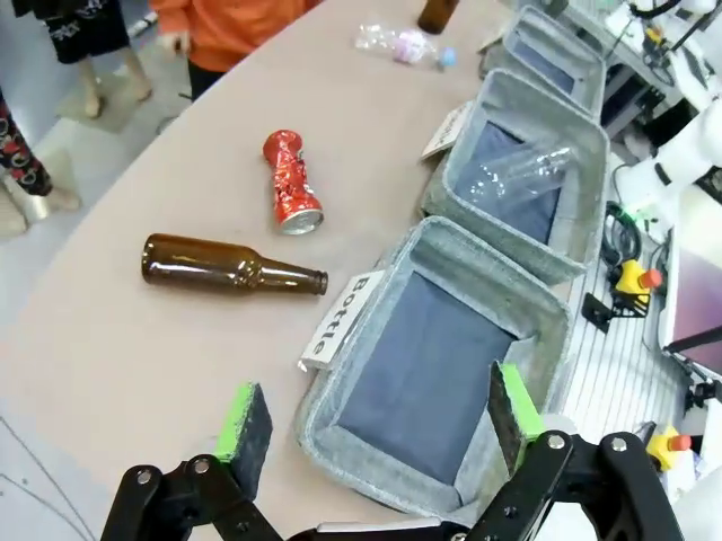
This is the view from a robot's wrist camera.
How much farther off is the surface at <528, 124> than the surface at <193, 278>? (in cm) About 22.0 cm
Find the distance between the surface at <100, 88> and the camera. (in cm) About 141.7 cm
Which lies at a shorter distance from the camera: the surface at <625, 337> or the surface at <302, 347>? The surface at <302, 347>
Find the distance between the surface at <364, 296> and the surface at <100, 88>. (in cm) About 176.5 cm
What's the z-distance of the surface at <364, 296> from the camera? (in cm) About 40.2 cm
Report the depth value at the surface at <267, 133>. (in cm) About 50.9 cm
how far between the surface at <267, 133> and the surface at <193, 278>
(in cm) About 23.2 cm
